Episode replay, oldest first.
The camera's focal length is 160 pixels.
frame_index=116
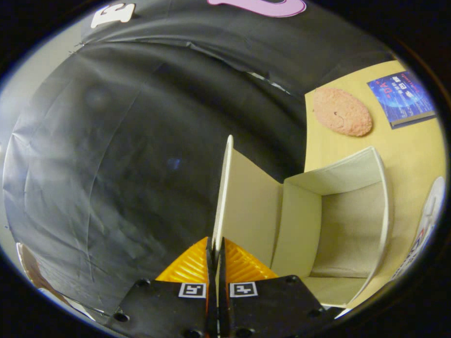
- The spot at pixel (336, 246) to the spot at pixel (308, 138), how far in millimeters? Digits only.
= 404
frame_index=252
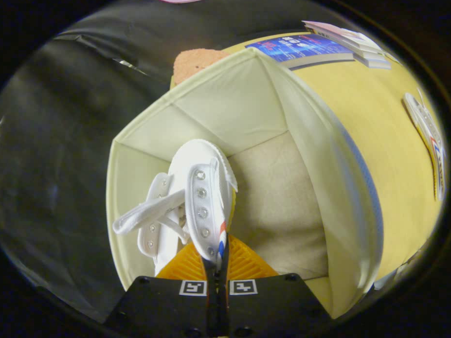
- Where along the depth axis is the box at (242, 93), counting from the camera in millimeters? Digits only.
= 139
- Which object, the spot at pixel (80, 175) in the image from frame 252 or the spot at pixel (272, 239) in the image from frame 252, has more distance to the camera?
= spot at pixel (80, 175) in the image from frame 252
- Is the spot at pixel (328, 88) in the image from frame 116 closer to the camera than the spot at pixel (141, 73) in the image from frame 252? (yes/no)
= yes
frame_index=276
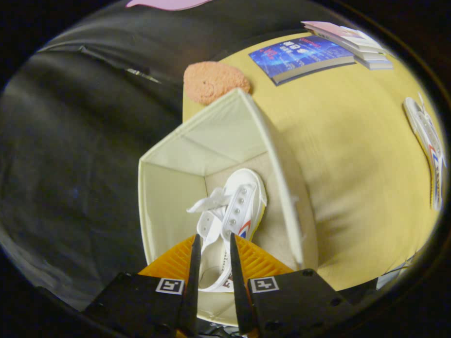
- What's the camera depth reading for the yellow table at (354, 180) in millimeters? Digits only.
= 190
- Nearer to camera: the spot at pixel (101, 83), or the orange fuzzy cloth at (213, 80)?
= orange fuzzy cloth at (213, 80)
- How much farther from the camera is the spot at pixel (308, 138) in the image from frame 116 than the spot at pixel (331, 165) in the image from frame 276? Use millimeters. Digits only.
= 280
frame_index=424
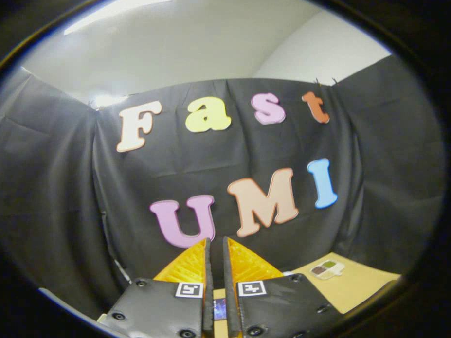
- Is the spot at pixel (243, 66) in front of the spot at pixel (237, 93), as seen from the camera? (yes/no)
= no
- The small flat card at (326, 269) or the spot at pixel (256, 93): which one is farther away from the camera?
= spot at pixel (256, 93)
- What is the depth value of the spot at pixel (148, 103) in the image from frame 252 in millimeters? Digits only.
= 499
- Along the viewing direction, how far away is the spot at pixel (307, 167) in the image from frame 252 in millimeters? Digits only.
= 199
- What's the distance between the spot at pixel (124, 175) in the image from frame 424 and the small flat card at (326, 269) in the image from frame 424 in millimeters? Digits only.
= 1176
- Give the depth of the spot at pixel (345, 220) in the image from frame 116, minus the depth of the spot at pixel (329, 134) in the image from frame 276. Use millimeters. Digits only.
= 40
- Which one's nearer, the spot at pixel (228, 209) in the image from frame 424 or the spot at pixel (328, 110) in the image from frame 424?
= spot at pixel (228, 209) in the image from frame 424
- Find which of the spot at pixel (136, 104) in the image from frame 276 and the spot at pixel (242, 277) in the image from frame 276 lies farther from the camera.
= spot at pixel (136, 104) in the image from frame 276
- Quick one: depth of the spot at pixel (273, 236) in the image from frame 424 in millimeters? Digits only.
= 703
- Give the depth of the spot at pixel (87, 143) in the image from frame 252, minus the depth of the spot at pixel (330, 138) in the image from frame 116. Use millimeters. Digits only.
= -122
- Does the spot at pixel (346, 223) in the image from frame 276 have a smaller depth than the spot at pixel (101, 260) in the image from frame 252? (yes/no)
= yes
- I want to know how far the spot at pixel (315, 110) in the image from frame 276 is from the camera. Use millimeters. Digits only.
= 253
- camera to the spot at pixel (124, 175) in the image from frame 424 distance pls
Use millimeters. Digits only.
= 697
